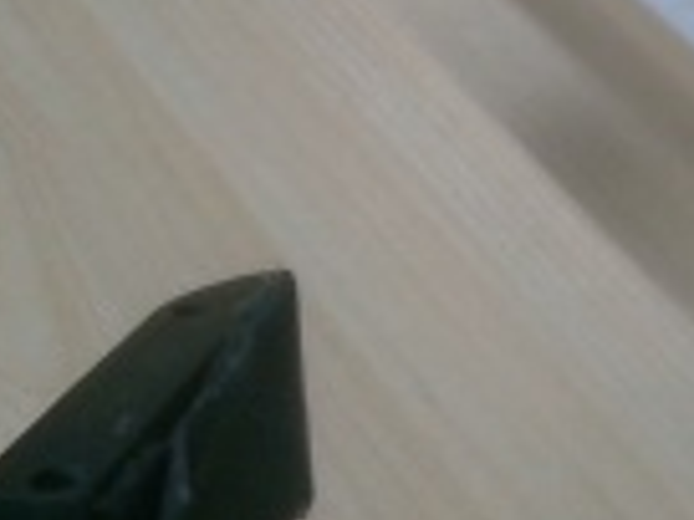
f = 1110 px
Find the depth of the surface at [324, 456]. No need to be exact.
About 204 millimetres.
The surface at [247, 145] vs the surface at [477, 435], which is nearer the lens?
The surface at [477, 435].
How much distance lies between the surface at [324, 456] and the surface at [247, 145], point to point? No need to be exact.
Around 67 millimetres, point to point.
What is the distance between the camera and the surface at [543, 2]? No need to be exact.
About 228 millimetres.
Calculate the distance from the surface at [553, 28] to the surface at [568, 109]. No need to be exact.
Somewhere around 20 millimetres.
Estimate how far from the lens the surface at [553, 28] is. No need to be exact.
I'd estimate 225 millimetres.
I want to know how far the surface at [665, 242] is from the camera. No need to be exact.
Somewhere near 201 millimetres.
